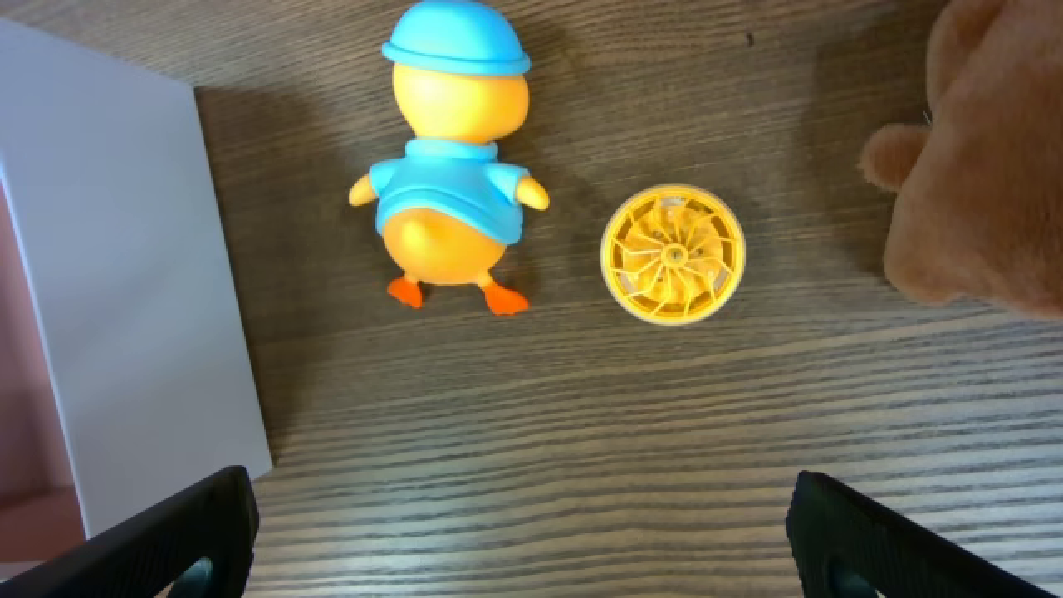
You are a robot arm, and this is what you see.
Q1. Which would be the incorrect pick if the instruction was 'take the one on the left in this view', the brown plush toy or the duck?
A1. The brown plush toy.

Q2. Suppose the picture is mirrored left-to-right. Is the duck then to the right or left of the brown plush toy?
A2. Right.

